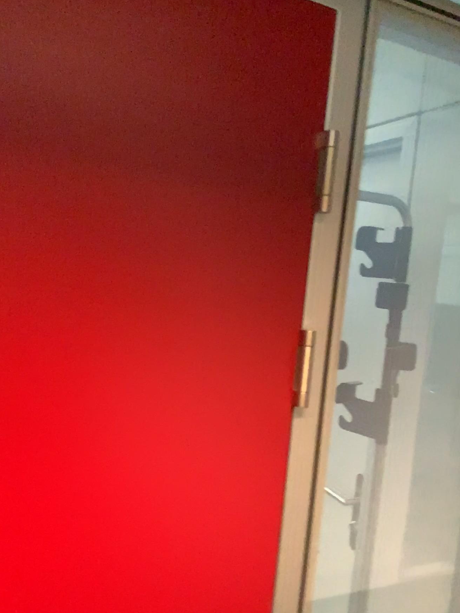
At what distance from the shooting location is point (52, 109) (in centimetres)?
68

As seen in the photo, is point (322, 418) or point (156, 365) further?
point (322, 418)

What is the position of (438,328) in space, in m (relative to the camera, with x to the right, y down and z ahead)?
(0.41, 0.04, 1.11)

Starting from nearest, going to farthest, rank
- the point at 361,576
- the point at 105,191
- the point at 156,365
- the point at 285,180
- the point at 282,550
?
the point at 105,191
the point at 156,365
the point at 285,180
the point at 282,550
the point at 361,576

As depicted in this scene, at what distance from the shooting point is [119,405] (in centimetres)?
76

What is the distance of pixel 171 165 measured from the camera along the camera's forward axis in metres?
0.75

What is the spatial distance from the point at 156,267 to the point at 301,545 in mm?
524

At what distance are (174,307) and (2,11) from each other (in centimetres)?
42

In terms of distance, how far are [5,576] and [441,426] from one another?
0.95 m

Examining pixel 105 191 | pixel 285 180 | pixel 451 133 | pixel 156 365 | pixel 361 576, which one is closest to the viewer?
pixel 105 191

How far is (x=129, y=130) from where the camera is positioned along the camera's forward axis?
725mm

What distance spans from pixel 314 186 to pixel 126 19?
349 mm

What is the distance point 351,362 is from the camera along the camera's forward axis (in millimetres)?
1769

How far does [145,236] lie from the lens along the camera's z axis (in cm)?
75

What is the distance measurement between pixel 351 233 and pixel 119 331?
0.42 m

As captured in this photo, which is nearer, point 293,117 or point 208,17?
point 208,17

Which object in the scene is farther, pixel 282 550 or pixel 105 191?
pixel 282 550

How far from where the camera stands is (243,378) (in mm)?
840

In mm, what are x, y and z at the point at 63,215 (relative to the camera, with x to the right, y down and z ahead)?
(-209, -115, 701)

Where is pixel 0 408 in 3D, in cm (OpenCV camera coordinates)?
(-29, 13, 69)

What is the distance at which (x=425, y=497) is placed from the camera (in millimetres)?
1365

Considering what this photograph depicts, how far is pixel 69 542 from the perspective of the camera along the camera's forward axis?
0.75m

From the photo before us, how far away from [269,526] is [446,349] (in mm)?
511
